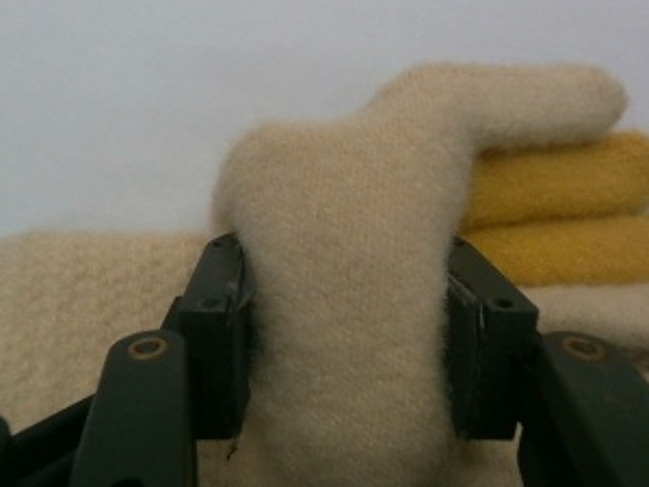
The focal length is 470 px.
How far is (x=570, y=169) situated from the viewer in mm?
118

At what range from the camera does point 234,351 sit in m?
0.073

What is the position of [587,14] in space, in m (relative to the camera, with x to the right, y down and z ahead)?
(0.095, -0.084, 0.176)

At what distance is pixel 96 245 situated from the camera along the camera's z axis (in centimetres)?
10.2

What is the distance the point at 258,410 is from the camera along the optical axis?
0.085m

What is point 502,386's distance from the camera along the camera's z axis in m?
0.076

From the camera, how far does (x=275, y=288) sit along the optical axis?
0.280ft

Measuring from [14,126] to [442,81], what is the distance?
5.02 inches

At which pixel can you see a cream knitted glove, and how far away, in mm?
[345,200], 88 mm

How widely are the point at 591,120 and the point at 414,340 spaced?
0.071m

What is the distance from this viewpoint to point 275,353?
0.084 metres

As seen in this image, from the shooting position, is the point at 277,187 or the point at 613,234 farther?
the point at 613,234

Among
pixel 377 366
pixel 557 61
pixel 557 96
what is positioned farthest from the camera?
pixel 557 61

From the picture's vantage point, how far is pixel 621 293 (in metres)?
0.102

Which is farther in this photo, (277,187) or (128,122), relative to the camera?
(128,122)

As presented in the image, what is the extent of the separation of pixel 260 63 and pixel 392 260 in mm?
99

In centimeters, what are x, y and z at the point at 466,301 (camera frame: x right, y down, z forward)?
(2.3, 1.0, 7.9)
